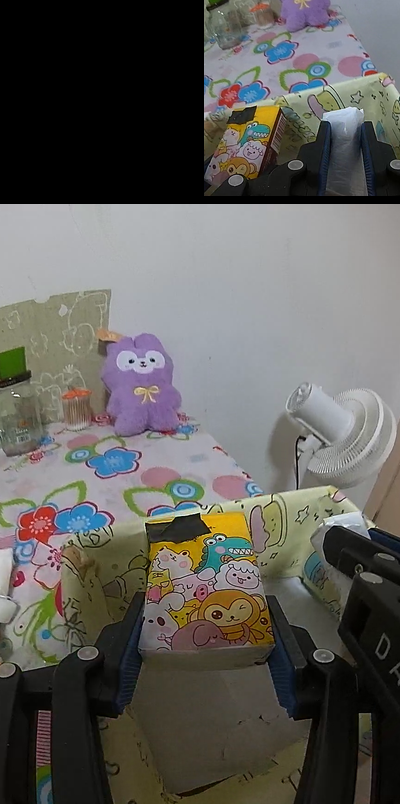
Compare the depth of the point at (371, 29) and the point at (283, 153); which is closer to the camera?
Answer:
point at (283, 153)
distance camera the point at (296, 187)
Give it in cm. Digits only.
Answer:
7.5
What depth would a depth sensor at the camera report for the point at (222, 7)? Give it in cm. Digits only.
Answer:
45.5
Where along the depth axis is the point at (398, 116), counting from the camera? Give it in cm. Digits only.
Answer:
14.5
